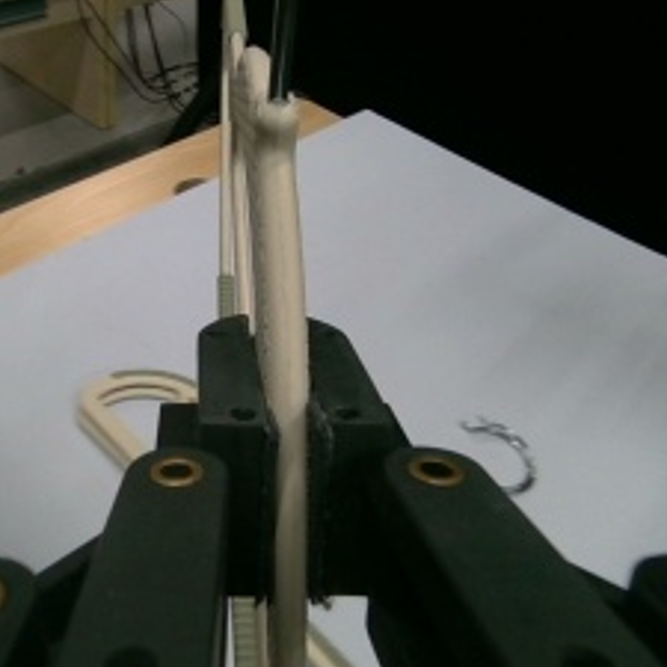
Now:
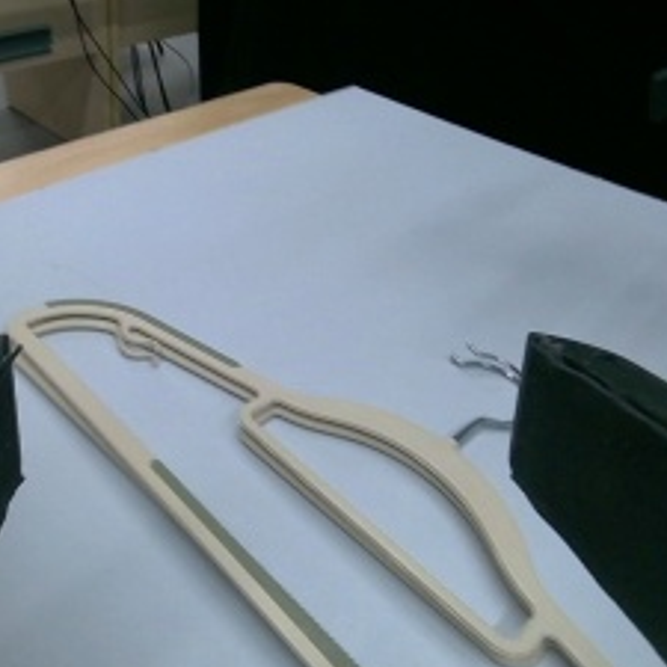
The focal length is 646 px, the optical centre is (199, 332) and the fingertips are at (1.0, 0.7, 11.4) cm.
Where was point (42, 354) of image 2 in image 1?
[113, 424]
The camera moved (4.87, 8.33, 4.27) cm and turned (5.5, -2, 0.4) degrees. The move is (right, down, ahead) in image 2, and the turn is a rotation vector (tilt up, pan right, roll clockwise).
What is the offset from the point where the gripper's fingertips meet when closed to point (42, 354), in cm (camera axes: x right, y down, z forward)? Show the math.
Same point in image 1: (113, 424)
Lens distortion: small
With the camera's turn undone = (113, 424) rotated by (-5.5, 2, -0.4) degrees = (135, 488)
Disparity in y = 488 − 354 = 134 px
Pixels from centre = 488 − 332 = 156 px
Depth = (focal length × move down − pixels from centre × move ahead) ÷ disparity = (646 × 8.33 − 156 × 4.27) ÷ 134 = (5381.18 − 666.12) ÷ 134 = 4715.06 ÷ 134 = 35.2 cm
Right of the camera = (x − centre x) × depth ÷ focal length = (42 − 199) × 35.2 ÷ 646 = -8.6 cm
Down from the camera = (y − centre y) × depth ÷ focal length = (354 − 332) × 35.2 ÷ 646 = 1.2 cm
From the fingertips = (right, down, depth) − fingertips = (-8.6, 1.2, 35.2) − (1.0, 0.7, 11.4) = (-9.6, 0.5, 23.8) cm
Between the fingers? no
